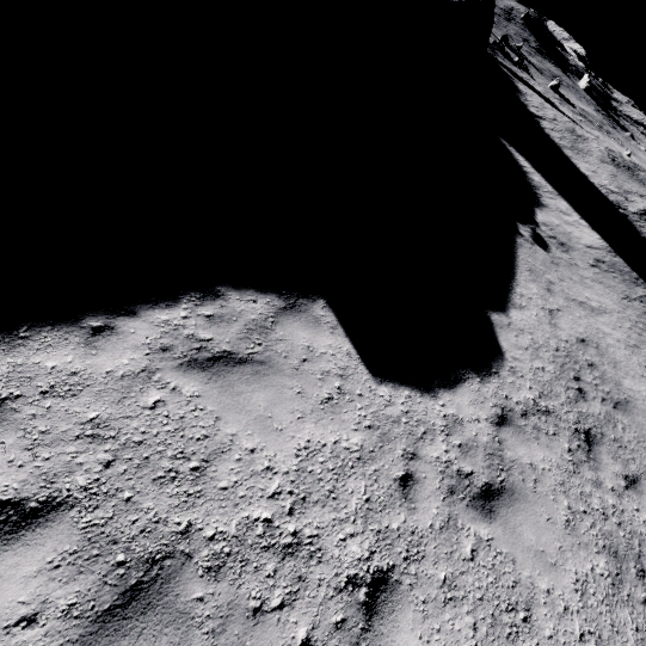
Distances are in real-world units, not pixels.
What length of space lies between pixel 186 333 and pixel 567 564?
19.7 feet

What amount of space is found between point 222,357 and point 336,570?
9.06 feet

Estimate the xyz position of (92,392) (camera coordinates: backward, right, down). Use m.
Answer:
(-4.01, -2.36, 0.73)

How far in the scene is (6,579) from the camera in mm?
2842

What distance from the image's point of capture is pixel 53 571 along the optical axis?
296 centimetres

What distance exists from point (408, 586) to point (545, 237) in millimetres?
14139

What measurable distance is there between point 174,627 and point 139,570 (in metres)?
0.53

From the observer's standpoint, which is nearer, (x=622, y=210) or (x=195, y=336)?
(x=195, y=336)

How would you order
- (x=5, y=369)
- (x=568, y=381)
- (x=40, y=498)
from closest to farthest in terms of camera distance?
(x=40, y=498)
(x=5, y=369)
(x=568, y=381)

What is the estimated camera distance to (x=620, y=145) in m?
50.6

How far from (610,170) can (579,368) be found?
2179 cm

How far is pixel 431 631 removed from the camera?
12.2 ft

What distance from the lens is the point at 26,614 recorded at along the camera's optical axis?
109 inches

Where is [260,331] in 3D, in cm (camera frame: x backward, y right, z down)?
(-553, -88, 14)

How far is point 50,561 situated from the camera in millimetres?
2998

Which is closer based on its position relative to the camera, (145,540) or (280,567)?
(145,540)

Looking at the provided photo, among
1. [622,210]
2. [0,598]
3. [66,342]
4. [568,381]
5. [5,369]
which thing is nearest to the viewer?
[0,598]

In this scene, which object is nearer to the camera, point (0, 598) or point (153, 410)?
point (0, 598)

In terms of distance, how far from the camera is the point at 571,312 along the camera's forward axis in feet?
35.9

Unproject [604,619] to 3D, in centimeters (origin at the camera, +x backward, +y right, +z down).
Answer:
(-461, 363, 383)

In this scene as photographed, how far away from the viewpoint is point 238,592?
3.31 metres

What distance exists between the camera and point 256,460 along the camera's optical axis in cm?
420

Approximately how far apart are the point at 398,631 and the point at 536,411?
499cm
